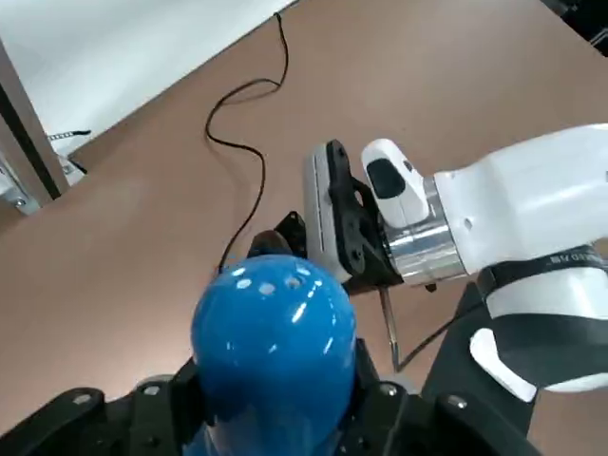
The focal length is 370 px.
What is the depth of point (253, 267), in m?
0.118
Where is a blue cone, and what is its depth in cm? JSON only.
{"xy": [275, 334], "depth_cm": 10.6}
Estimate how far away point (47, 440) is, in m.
0.085
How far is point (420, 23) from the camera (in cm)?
78.8
